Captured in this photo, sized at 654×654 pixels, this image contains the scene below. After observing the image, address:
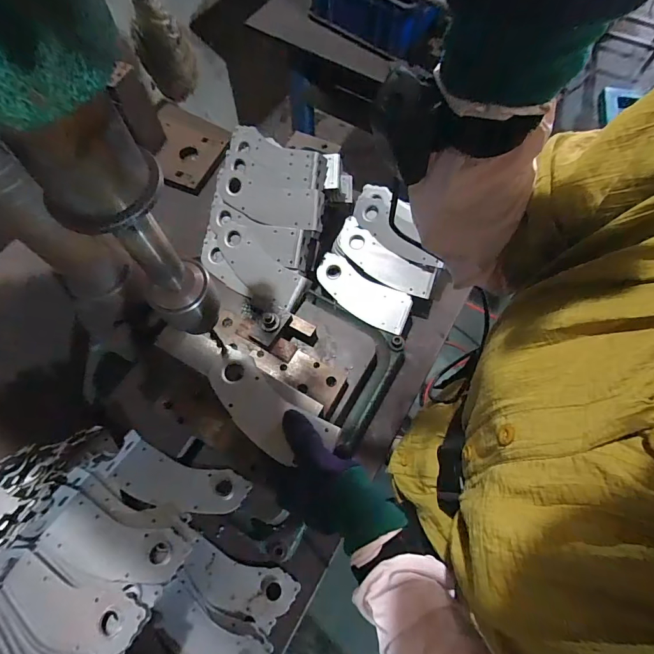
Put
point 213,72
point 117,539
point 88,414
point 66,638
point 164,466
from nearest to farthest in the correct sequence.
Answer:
1. point 66,638
2. point 117,539
3. point 164,466
4. point 88,414
5. point 213,72

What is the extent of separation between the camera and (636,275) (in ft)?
0.696

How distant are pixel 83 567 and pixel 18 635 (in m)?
0.070

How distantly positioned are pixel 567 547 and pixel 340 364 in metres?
0.407

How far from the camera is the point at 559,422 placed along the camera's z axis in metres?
0.219

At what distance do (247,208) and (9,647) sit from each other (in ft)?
1.938

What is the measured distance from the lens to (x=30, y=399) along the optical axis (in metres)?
0.629

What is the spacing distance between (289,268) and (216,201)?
179 millimetres

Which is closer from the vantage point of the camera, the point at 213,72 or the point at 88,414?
the point at 88,414

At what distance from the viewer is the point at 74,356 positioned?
0.637 meters

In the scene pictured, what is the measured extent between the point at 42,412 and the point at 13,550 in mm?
247

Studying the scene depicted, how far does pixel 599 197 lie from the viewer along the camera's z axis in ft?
0.829

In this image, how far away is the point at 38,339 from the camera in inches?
25.36

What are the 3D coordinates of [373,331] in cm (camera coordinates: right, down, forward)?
(7.5, 0.8, 62.6)

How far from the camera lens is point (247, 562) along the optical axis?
1.770 ft

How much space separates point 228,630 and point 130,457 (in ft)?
0.839

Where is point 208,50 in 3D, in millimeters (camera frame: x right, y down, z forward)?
(-418, -979, 1374)

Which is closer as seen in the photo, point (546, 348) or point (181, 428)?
point (546, 348)

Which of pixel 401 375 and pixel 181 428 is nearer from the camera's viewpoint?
pixel 181 428

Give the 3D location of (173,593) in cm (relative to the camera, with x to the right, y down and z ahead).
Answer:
(-20.2, 35.0, 51.0)

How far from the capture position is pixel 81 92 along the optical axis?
13.8 centimetres

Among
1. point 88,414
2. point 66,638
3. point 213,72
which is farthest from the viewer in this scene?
point 213,72

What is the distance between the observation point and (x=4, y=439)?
617 mm
